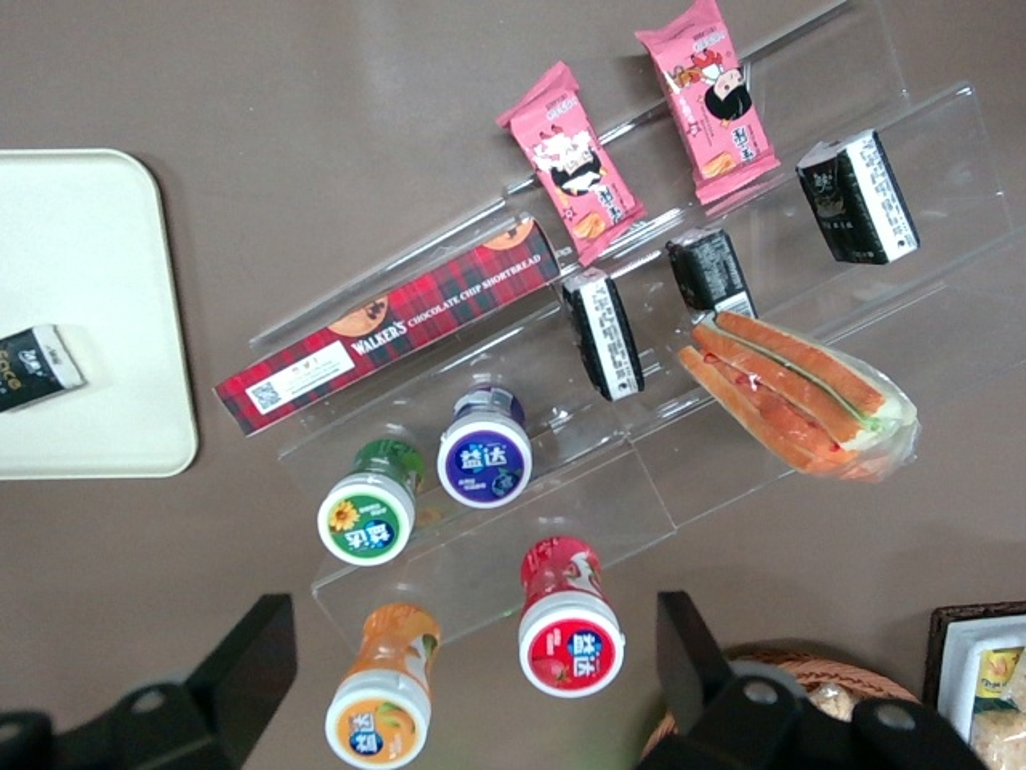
The longest measurement of the red biscuit box is around 237 millimetres.
The breadth of the red biscuit box is about 40 millimetres.
